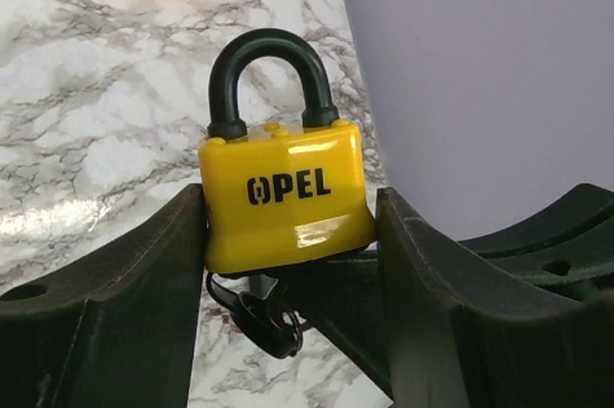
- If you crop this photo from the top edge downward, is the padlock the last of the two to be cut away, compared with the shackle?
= yes
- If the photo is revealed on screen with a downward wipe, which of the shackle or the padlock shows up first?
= the shackle
